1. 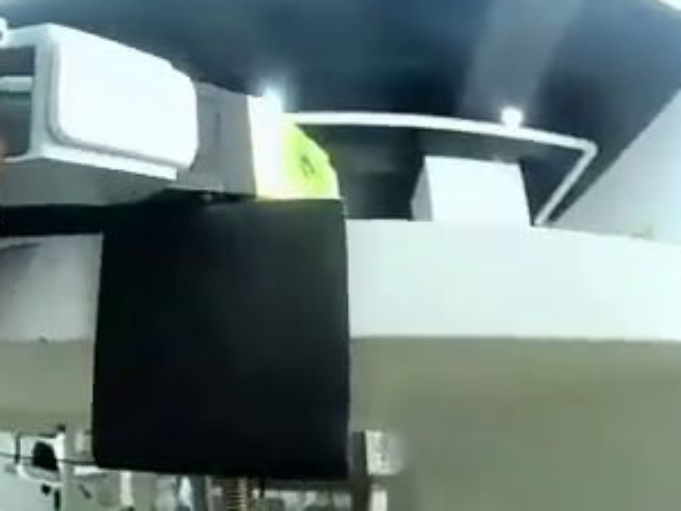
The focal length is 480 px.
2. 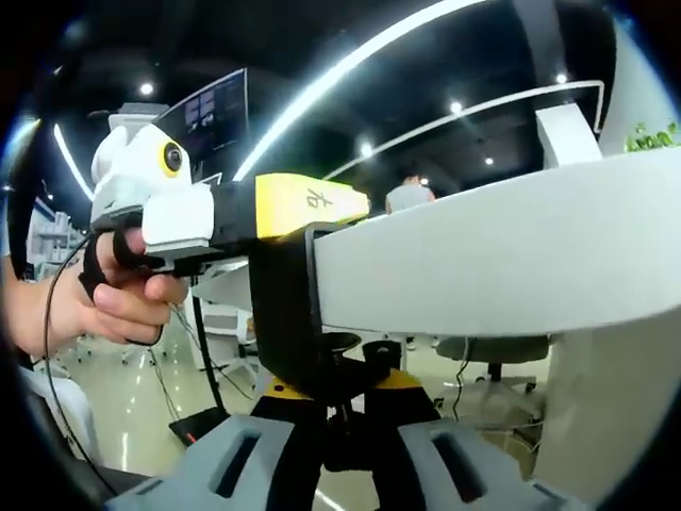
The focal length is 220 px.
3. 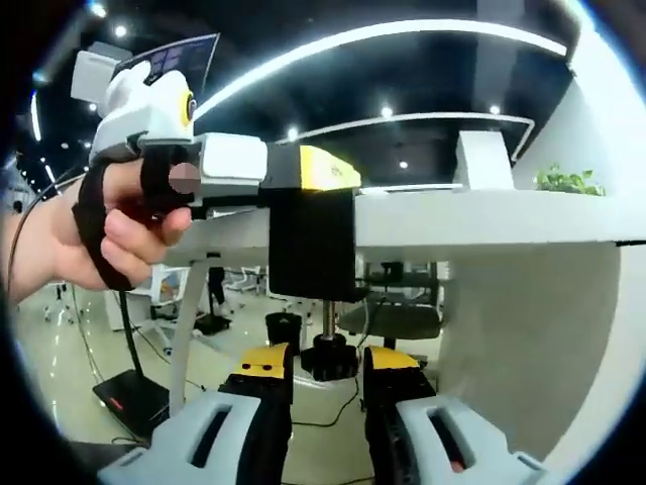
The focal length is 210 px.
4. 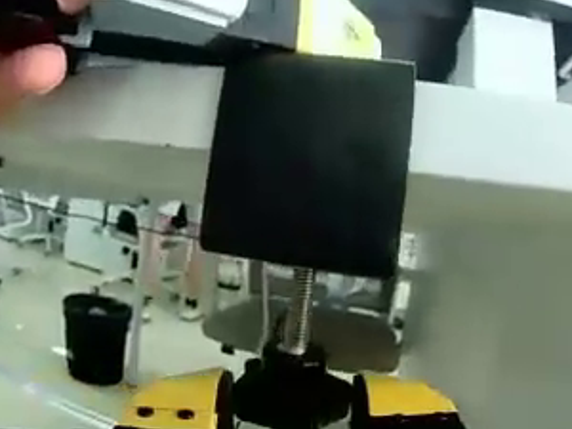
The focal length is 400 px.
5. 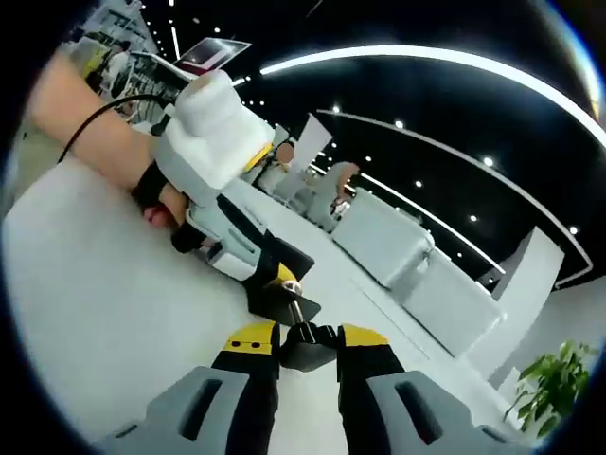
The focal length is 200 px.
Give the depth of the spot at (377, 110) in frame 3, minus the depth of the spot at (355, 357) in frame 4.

1862 millimeters

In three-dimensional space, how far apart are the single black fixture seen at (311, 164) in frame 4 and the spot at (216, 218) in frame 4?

27 millimeters

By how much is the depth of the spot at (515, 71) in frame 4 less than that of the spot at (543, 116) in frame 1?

501 millimeters

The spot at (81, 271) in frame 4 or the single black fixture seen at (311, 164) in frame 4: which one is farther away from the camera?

the spot at (81, 271) in frame 4

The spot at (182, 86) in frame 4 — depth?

103 millimeters

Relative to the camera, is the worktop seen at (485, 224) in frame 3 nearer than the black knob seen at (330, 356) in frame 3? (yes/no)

yes

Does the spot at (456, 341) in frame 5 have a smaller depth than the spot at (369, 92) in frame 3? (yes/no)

yes

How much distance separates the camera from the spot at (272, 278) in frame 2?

74 millimeters

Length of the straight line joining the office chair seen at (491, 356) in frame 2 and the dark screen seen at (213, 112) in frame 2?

1481 millimeters

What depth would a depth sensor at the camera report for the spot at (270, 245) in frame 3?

111 millimeters

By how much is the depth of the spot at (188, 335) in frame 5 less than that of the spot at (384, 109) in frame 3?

2519 millimeters

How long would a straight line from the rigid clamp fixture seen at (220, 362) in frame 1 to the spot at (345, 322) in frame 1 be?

24 millimeters

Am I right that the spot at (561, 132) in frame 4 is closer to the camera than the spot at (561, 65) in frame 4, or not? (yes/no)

yes

